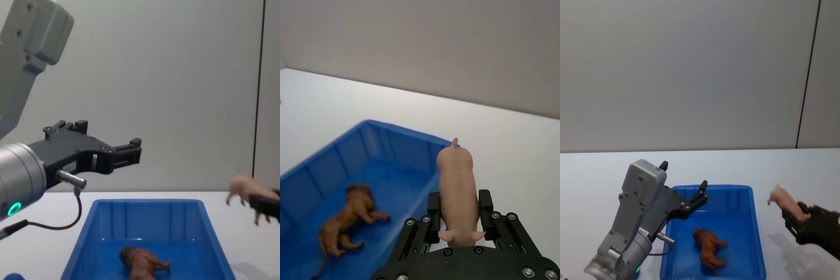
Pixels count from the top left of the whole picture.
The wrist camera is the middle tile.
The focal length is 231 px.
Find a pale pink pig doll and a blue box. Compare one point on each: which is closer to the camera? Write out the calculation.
Pale pink pig doll: at (456, 189), depth ~ 15.5 cm
Blue box: at (337, 164), depth ~ 33.4 cm
Compare the depths: 15.5 < 33.4
Closer to the camera: pale pink pig doll
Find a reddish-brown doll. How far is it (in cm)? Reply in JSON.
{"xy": [346, 224], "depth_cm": 27.1}
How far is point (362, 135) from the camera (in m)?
0.365
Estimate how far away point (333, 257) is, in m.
0.263
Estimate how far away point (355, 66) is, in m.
0.644
